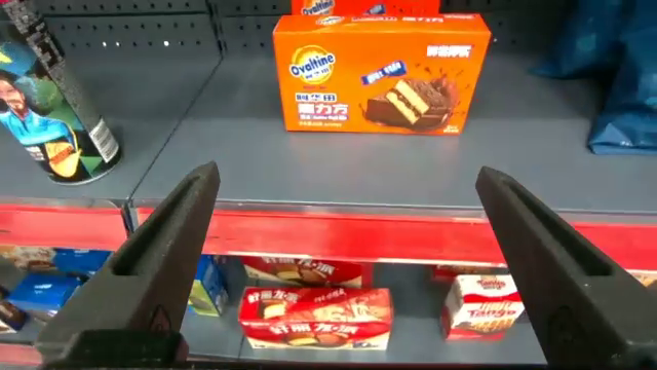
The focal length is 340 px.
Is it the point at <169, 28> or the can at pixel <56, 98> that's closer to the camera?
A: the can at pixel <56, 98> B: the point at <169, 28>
A

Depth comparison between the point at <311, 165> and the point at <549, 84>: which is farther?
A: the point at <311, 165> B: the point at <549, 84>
B

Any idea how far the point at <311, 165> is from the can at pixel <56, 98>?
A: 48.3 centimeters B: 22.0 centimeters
B

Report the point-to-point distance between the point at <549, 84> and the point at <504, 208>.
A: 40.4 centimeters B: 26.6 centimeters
A

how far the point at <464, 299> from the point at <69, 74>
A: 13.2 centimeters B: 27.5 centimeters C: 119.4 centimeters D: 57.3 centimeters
D

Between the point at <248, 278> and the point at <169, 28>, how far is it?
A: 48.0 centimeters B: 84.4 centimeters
A

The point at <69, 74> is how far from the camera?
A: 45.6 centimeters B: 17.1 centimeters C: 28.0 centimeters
C

